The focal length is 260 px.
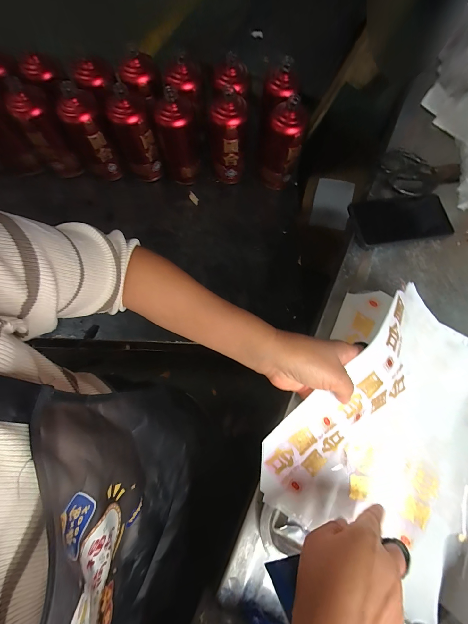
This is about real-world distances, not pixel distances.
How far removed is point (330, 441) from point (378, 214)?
34.4 cm

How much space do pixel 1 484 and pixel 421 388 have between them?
1.404 ft

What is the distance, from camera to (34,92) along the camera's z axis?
0.51 m

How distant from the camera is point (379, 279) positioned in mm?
390

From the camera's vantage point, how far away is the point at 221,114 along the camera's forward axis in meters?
0.50

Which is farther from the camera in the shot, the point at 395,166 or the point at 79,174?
the point at 79,174

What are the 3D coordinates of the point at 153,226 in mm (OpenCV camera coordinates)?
(-192, -205, 610)

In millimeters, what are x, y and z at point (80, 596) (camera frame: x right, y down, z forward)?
(-102, 188, 169)

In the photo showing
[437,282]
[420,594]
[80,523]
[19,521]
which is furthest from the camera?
[437,282]

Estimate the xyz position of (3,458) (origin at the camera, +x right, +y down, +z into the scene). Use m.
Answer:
(-0.134, 0.085, 0.148)

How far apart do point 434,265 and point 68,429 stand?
0.52 metres

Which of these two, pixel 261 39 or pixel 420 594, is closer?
pixel 420 594

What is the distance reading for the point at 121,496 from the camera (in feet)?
0.81

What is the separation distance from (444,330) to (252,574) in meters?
0.38

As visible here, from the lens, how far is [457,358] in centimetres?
34.4

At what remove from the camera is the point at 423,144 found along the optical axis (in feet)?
1.63

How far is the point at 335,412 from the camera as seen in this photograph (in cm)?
29.1

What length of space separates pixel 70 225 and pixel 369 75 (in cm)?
90.8

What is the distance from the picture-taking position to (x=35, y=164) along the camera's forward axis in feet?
2.03

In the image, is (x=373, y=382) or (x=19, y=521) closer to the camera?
(x=19, y=521)

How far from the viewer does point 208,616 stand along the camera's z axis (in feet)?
0.86

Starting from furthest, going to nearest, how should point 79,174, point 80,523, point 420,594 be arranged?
point 79,174 → point 420,594 → point 80,523

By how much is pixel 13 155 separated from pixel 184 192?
1.326 feet
